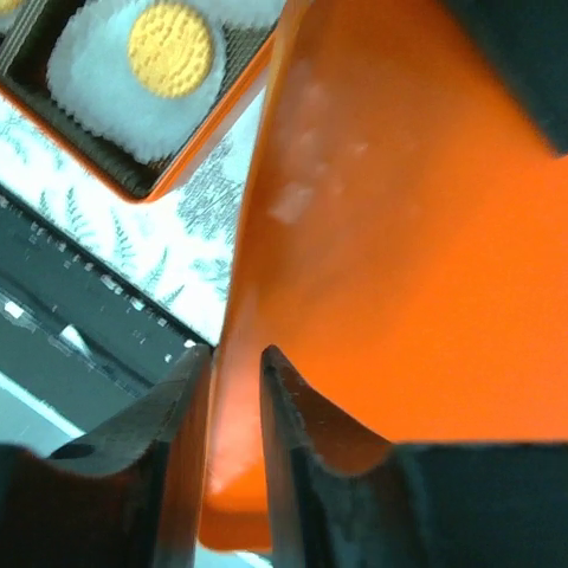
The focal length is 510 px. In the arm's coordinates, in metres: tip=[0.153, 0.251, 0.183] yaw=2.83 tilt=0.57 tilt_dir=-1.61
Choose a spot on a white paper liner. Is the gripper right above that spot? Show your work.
White paper liner: pixel (148, 123)
Spot straight below the gripper: (243, 326)
Offset right in the image ≈ -0.078 m
Offset up in the image ≈ 0.061 m
Image right, in the arm's axes = (cos(yaw), sin(yaw)) = (cos(2.83), sin(2.83)) = (-0.952, 0.307)
Image up, in the arm's axes = (-sin(yaw), cos(yaw)) = (-0.307, -0.952)
Move = offset right * image right + offset up * image up = -0.078 * (-0.952, 0.307) + 0.061 * (-0.307, -0.952) = (0.056, -0.082) m
Target = tip + move = (0.153, 0.251) + (0.056, -0.082) = (0.209, 0.169) m
Length of the move = sqrt(0.056^2 + (-0.082)^2) = 0.099 m
Lined up (within 0.02 m)? 0.099 >= 0.02, so no
